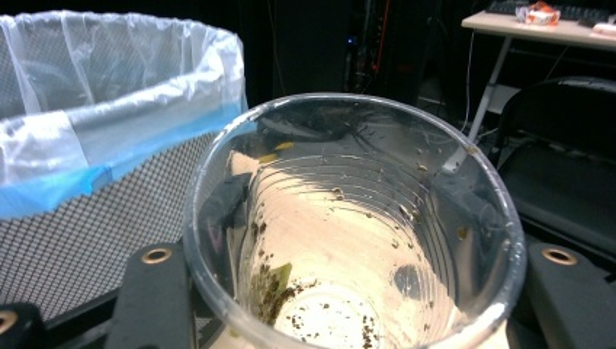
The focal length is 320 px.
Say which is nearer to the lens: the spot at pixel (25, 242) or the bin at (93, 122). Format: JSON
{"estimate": "bin at (93, 122)"}
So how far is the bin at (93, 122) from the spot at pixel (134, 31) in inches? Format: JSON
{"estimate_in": 8.2}
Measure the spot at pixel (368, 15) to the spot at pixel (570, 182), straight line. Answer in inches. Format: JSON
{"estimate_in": 58.1}
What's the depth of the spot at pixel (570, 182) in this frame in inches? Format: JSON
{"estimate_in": 34.3}
